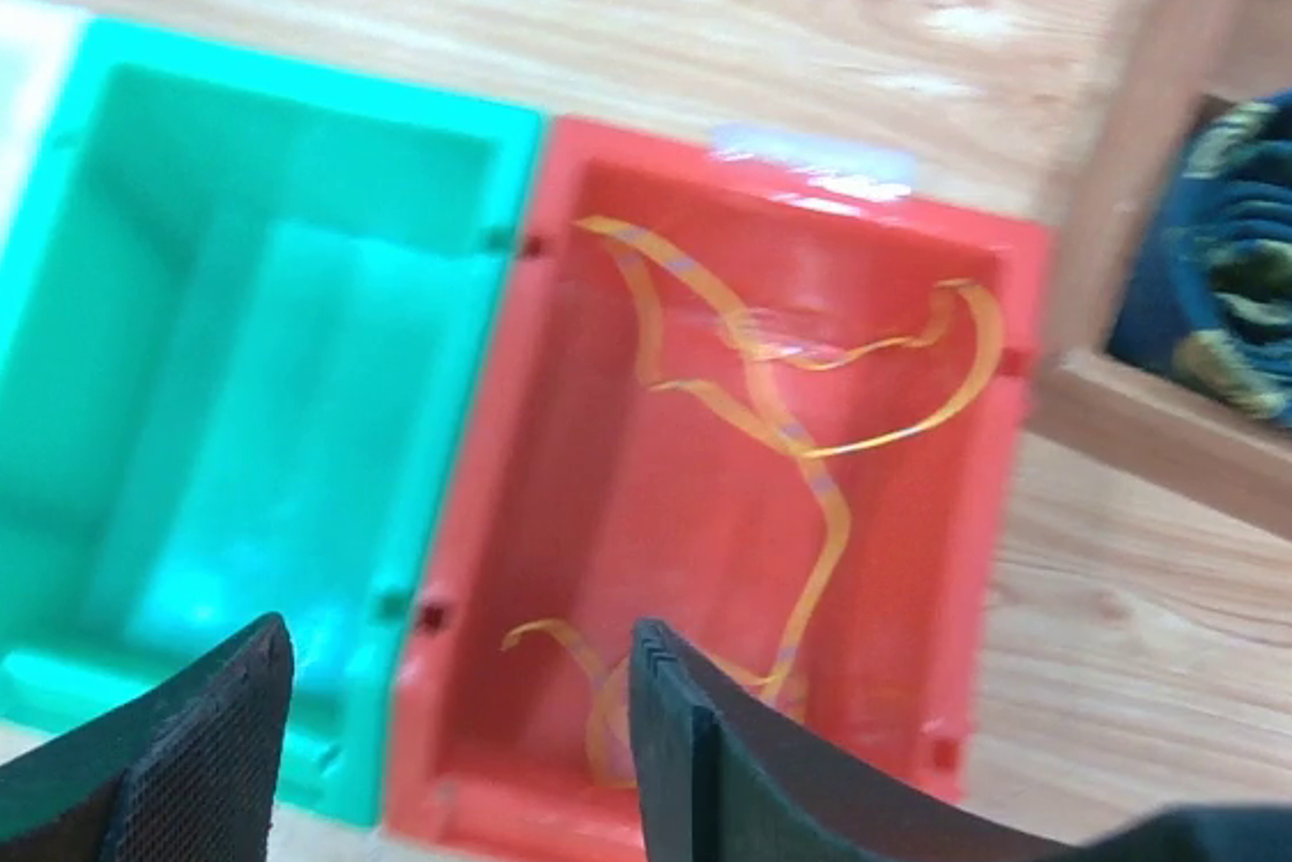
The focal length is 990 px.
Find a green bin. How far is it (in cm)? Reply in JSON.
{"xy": [226, 359], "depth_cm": 31.1}
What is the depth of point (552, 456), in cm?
30.0
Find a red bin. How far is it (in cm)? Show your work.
Pixel: (916, 729)
Endpoints: (457, 473), (986, 596)
Size in pixels = √((986 - 457)² + (596 - 473)²) = 543 px
True size ≈ 11.9 cm
Depth = focal length · true size / size in pixels = 990 · 11.9 / 543 = 21.7 cm
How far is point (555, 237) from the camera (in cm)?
23.0
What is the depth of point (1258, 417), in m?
0.24
